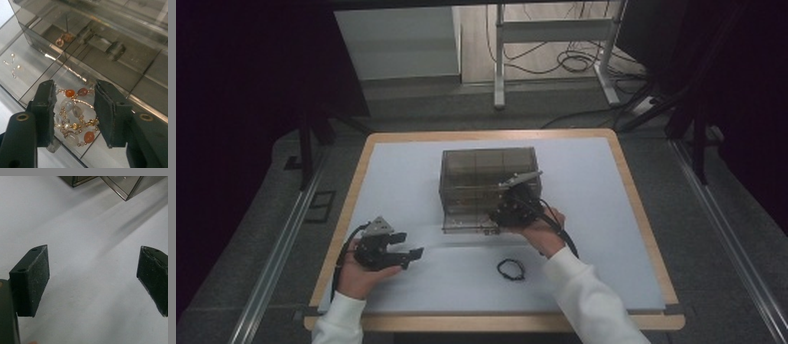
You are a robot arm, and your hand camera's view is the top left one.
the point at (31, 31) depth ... 18.9 cm.
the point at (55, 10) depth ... 12.2 cm.
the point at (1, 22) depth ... 24.3 cm.
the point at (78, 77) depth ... 19.7 cm.
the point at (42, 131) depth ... 7.4 cm.
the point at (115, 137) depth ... 8.0 cm.
